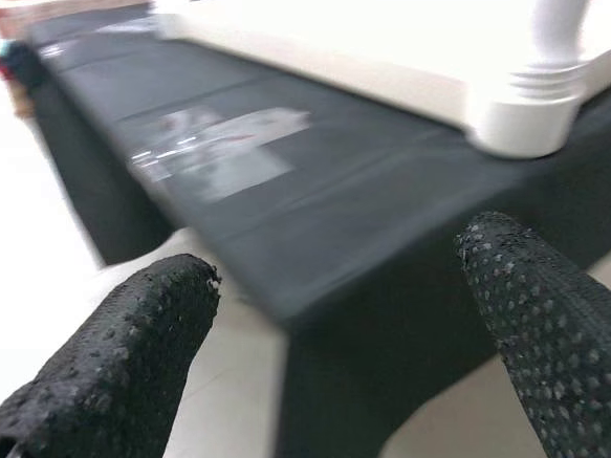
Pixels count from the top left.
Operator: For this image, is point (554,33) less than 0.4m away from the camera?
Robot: yes
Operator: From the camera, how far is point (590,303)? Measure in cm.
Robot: ~6.4cm
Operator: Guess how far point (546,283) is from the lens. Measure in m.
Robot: ~0.070m
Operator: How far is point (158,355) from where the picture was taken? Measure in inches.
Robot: ~2.8in
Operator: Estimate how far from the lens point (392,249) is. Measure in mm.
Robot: ~184mm
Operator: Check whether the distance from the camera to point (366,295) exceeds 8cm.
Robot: yes
